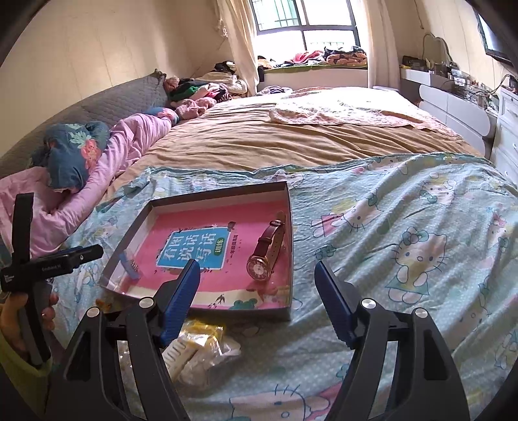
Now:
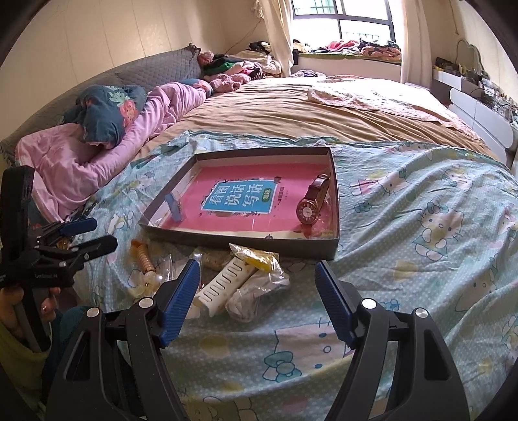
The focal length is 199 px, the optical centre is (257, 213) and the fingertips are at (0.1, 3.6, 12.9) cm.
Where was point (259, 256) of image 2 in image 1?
[200, 335]
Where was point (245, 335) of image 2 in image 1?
[202, 402]
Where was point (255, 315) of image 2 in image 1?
[208, 385]
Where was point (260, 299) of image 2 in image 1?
[211, 370]
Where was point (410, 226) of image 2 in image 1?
[382, 268]
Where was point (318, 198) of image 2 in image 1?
[269, 252]
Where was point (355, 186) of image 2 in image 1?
[317, 224]
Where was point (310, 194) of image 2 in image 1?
[260, 250]
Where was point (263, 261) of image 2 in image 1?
[199, 343]
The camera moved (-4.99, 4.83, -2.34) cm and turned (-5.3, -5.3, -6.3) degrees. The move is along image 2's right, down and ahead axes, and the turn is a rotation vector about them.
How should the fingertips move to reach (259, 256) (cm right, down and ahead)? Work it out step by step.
Match in image 1: (200, 335)
Lens distortion: too large to triangulate
Estimated depth ≈ 17.6 cm
Right of the camera = (x - centre x) * depth / focal length = (259 - 257) * 17.6 / 199 = 0.2 cm
Down from the camera = (y - centre y) * depth / focal length = (256 - 213) * 17.6 / 199 = 3.8 cm
From the fingertips = (right, down, depth) - fingertips = (0.2, 3.8, 17.6) - (0.1, 3.6, 12.9) = (0.1, 0.2, 4.7) cm
Between the fingers? no
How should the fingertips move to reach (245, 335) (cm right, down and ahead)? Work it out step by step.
Match in image 1: (202, 402)
Lens distortion: too large to triangulate
Estimated depth ≈ 16.9 cm
Right of the camera ≈ -1.1 cm
Down from the camera ≈ 12.0 cm
From the fingertips = (right, down, depth) - fingertips = (-1.1, 12.0, 16.9) - (0.1, 3.6, 12.9) = (-1.2, 8.4, 4.0) cm
Between the fingers? no
